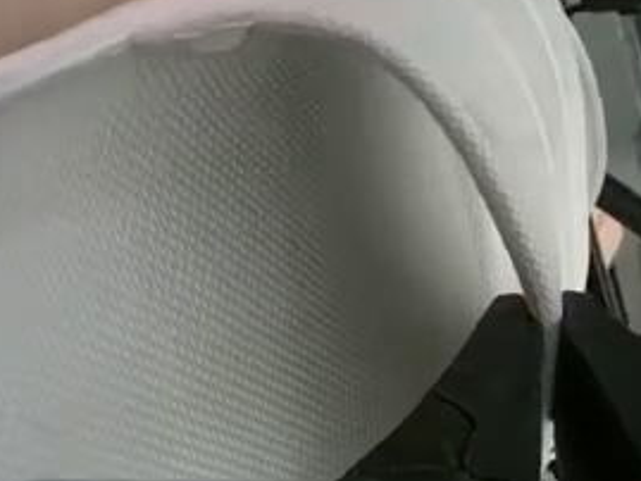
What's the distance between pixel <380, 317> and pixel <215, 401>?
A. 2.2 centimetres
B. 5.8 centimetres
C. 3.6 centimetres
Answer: C
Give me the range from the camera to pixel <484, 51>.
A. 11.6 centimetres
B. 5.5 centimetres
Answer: A
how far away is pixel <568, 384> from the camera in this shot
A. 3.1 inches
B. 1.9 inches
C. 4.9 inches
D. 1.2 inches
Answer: A
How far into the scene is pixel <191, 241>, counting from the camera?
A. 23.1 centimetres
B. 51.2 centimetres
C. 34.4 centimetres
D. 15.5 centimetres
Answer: D
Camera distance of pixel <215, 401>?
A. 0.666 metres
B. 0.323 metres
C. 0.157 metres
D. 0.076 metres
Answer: C
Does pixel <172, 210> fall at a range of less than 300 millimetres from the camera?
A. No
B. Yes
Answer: B
